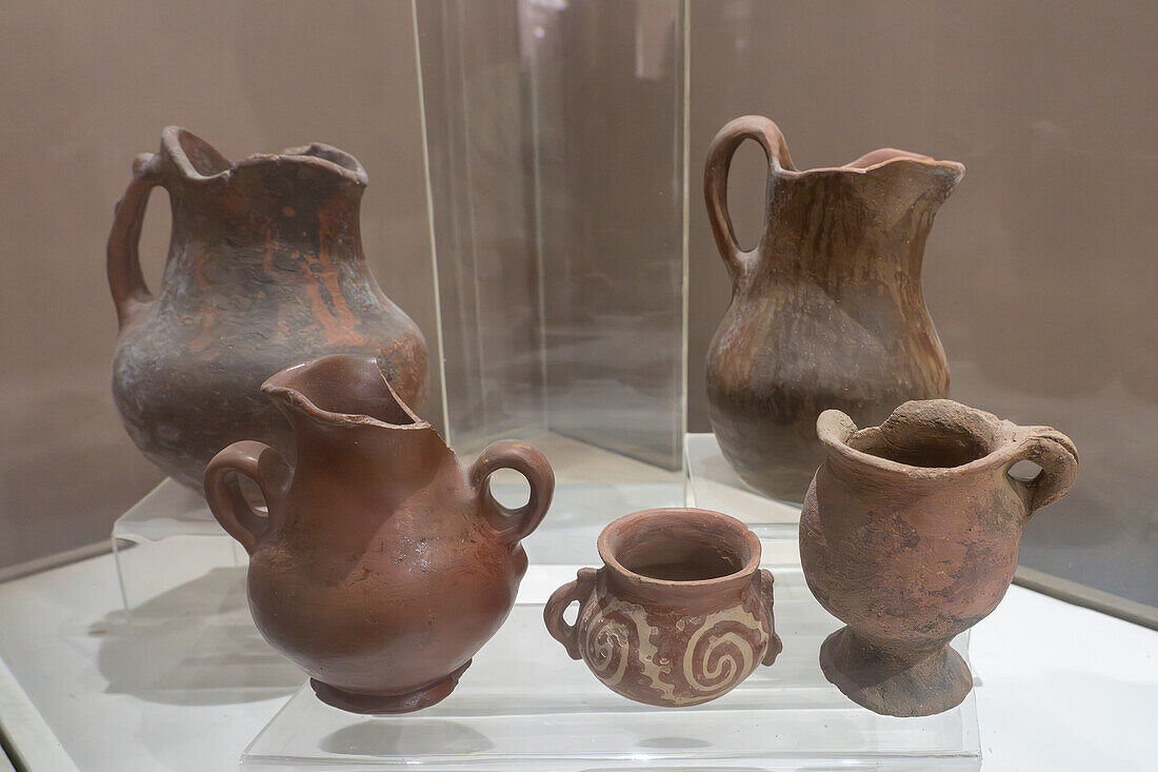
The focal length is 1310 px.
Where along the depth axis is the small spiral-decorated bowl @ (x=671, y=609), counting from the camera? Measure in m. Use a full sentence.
From where the picture was taken, the small spiral-decorated bowl @ (x=671, y=609) is about 0.689 m away.
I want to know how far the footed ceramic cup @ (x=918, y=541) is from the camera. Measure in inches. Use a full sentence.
From where the picture was taken, the footed ceramic cup @ (x=918, y=541) is about 26.0 in away.
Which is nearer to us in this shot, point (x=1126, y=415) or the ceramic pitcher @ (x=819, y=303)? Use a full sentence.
For point (x=1126, y=415) versus the ceramic pitcher @ (x=819, y=303), closer to the camera is the ceramic pitcher @ (x=819, y=303).
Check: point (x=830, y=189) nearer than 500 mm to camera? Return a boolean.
False
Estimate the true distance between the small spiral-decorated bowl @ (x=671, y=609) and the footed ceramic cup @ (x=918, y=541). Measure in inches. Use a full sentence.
A string stretched from the small spiral-decorated bowl @ (x=671, y=609) to the footed ceramic cup @ (x=918, y=541) would measure 5.2 in.
